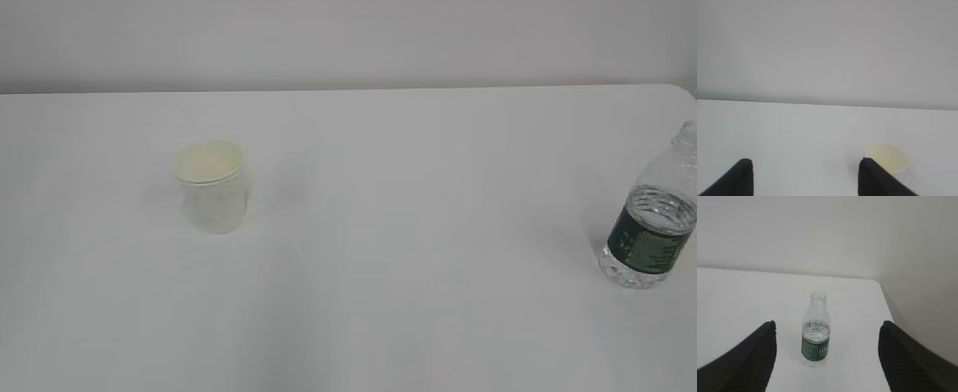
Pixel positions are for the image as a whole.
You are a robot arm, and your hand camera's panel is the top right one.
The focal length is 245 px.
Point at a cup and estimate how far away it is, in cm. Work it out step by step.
Pixel: (886, 158)
Edges: (870, 145), (905, 168)
Size in the image = √((905 − 870)² + (168 − 145)²) = 42 px
Real size ≈ 7.4 cm
Depth = focal length × real size / size in the image = 245 × 7.4 / 42 = 43.2 cm
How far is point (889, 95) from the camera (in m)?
0.713
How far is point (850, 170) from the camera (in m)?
0.526
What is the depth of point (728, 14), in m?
0.568
